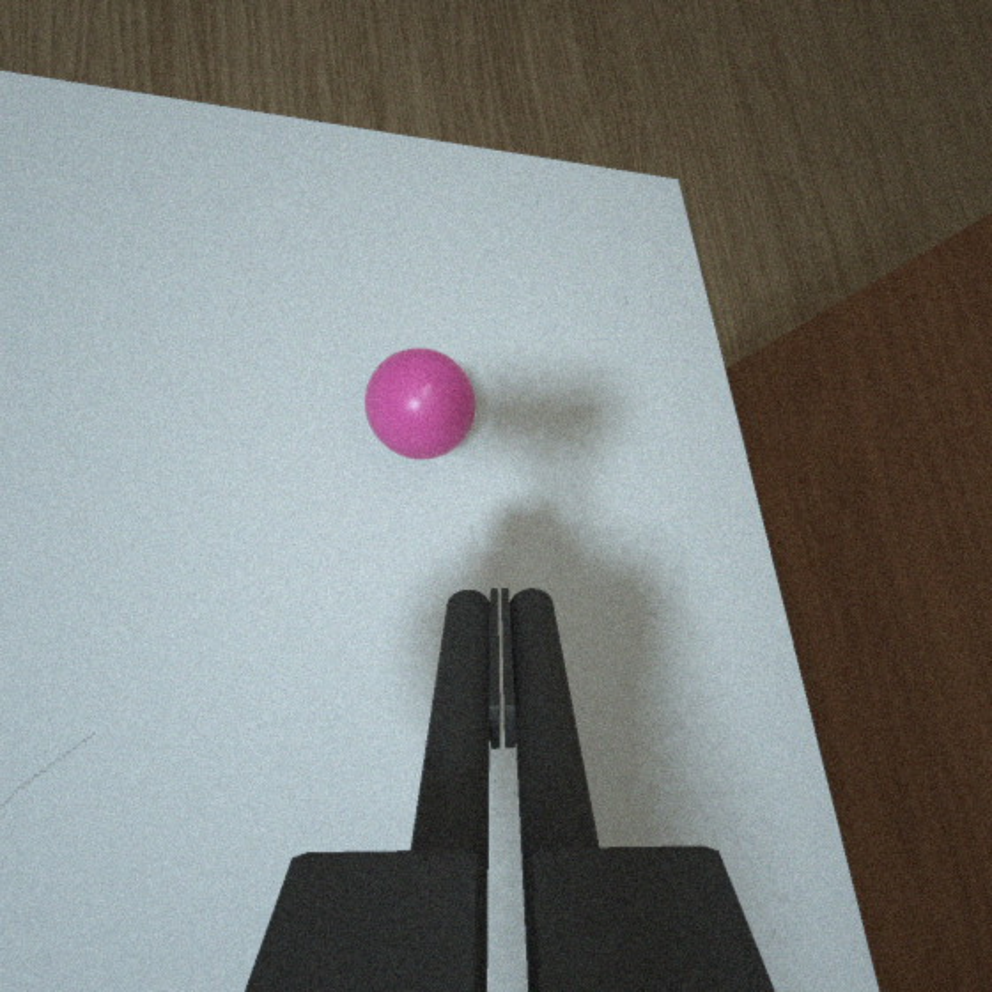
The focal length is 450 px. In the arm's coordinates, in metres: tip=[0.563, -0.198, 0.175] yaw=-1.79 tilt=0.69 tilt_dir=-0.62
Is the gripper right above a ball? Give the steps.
Ball: pixel (420, 403)
Spot straight below the gripper: (430, 597)
Error right in the image: about -0.011 m
Error up in the image: about 0.066 m
Image right, in the arm's axes = (cos(yaw), sin(yaw)) = (cos(-1.79), sin(-1.79)) = (-0.217, -0.976)
Image up, in the arm's axes = (-sin(yaw), cos(yaw)) = (0.976, -0.217)
Move = error right * image right + error up * image up = -0.011 * (-0.217, -0.976) + 0.066 * (0.976, -0.217) = (0.067, -0.004) m
Goal = tip + move = (0.563, -0.198) + (0.067, -0.004) = (0.630, -0.202) m
Distance to move = sqrt(0.067^2 + (-0.004)^2) = 0.067 m
Lined up (within 0.02 m)? 0.067 >= 0.02, so no
